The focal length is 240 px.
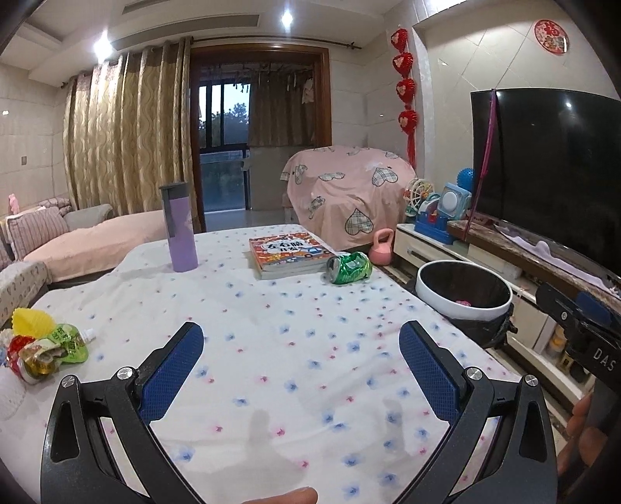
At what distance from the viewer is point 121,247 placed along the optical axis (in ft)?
3.77

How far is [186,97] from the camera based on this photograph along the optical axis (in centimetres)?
177.8

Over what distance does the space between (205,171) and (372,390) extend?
3892 millimetres

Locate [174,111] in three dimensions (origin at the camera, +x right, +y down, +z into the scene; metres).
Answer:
(-1.161, -1.346, 1.732)

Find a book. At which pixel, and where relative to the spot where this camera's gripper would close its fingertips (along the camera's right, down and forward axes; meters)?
(289, 252), offset (-0.019, -0.039, 0.392)

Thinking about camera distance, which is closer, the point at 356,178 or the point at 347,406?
the point at 347,406

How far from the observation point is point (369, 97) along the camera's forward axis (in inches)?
82.69

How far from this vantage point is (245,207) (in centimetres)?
380.0

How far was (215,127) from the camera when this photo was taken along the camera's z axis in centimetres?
326.3

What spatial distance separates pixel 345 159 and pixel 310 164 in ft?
1.03

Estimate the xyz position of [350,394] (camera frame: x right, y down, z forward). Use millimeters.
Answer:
(54, 145, 213)

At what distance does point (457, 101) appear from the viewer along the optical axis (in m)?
1.10

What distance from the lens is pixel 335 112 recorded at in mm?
2201

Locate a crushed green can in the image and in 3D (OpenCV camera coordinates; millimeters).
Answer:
(348, 268), at (96, 26, 452)

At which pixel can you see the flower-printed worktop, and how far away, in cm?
(272, 330), 32.2 cm

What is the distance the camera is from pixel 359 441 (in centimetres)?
16.0

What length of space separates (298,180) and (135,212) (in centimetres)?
168.0

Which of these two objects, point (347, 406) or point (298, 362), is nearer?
point (347, 406)

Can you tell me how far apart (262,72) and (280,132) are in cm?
103.7

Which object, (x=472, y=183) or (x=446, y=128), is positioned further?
(x=446, y=128)
